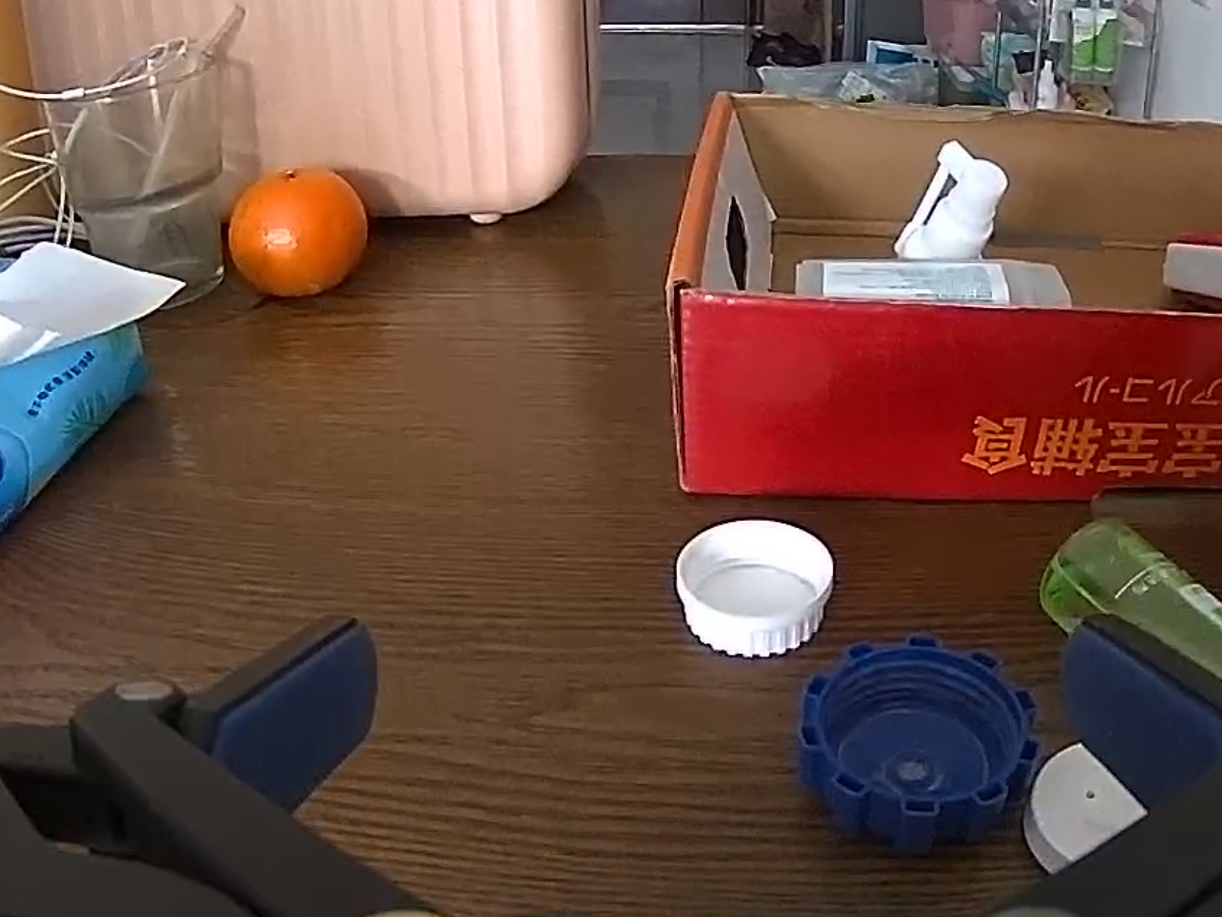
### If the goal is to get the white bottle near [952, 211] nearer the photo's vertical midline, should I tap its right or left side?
Right

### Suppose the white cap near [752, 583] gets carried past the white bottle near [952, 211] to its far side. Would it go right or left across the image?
Right

